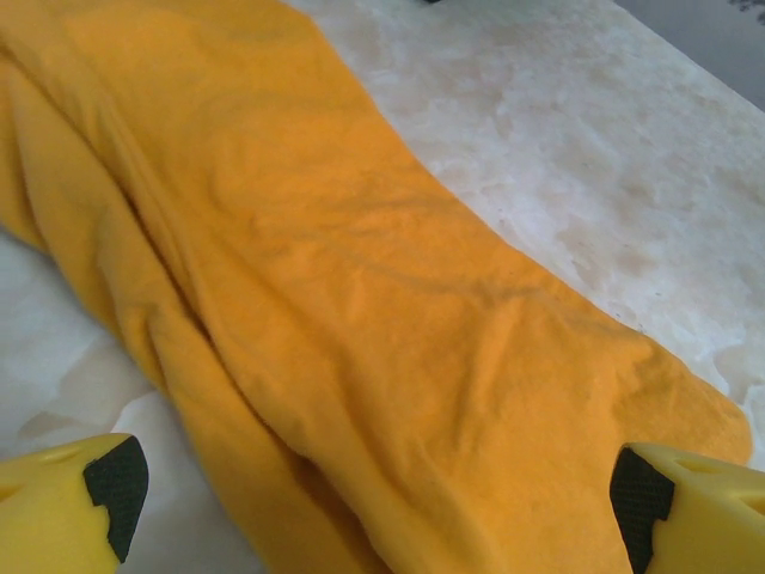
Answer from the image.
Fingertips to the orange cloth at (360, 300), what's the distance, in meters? About 0.103 m from the orange cloth at (360, 300).
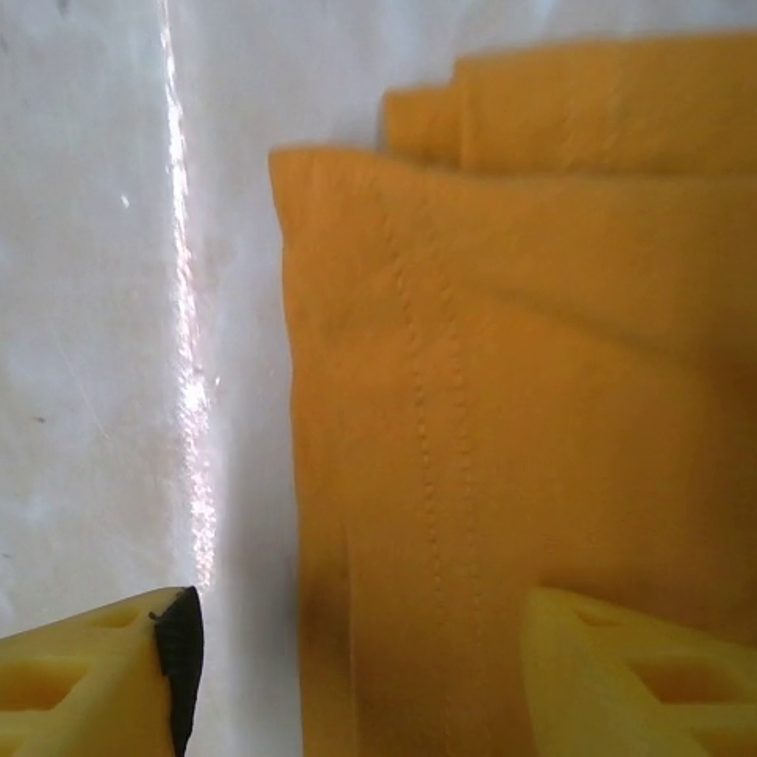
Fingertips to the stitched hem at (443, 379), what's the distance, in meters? About 0.039 m from the stitched hem at (443, 379).
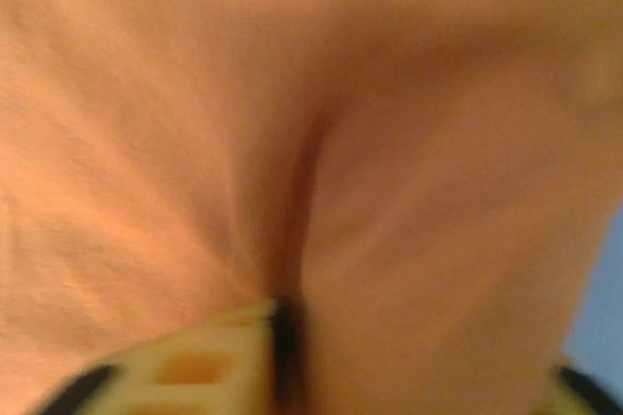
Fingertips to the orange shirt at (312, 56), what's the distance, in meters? About 0.071 m from the orange shirt at (312, 56).
